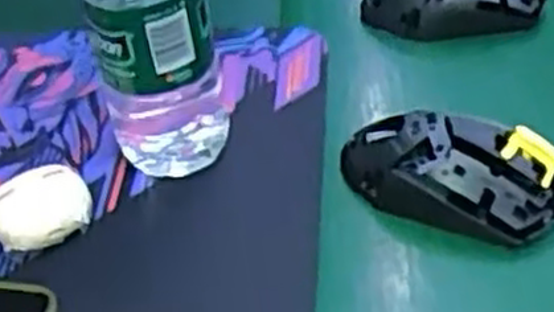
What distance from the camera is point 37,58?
0.643 meters

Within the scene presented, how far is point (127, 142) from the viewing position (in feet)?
1.843

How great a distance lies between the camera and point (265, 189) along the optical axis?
55.5 centimetres

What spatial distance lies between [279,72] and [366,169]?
105 millimetres

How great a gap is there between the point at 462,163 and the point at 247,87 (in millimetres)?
152

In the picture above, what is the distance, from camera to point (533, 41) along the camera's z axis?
0.643 meters

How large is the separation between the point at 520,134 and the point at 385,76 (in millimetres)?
109

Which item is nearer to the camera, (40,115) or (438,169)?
(438,169)

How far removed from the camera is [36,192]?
20.47 inches

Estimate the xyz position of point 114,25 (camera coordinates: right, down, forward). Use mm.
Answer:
(-80, -64, 480)

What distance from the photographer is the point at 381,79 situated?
61.7 cm

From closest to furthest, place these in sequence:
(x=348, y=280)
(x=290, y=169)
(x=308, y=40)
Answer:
(x=348, y=280) → (x=290, y=169) → (x=308, y=40)

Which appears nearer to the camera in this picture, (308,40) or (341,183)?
(341,183)

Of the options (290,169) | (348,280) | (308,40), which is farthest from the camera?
(308,40)

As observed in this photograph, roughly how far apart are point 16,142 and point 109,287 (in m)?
0.131

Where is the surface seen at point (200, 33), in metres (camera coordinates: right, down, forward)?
(-0.039, -0.062, 0.502)

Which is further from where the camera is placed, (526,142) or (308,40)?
(308,40)

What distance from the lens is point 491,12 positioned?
650 millimetres

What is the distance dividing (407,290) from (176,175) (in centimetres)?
14.3

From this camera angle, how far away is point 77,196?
51.7 cm

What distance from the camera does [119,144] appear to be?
0.563 meters

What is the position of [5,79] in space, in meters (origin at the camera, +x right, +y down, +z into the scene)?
(-0.175, -0.049, 0.630)

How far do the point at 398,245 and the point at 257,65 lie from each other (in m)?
0.164
